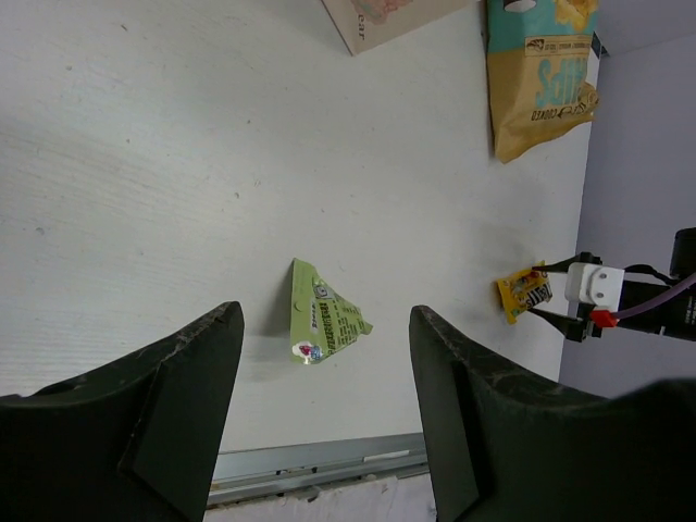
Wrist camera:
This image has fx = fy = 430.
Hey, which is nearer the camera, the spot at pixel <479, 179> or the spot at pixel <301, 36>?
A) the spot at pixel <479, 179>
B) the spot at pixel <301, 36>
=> B) the spot at pixel <301, 36>
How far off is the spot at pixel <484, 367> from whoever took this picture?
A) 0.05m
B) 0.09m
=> B) 0.09m
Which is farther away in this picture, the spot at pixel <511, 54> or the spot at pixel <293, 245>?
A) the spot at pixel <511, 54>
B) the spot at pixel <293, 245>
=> A) the spot at pixel <511, 54>
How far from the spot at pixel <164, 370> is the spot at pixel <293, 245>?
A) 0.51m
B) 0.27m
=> B) 0.27m
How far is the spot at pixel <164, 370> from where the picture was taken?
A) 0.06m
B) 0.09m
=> B) 0.09m
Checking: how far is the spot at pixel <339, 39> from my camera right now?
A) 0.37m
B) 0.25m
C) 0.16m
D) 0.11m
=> A) 0.37m
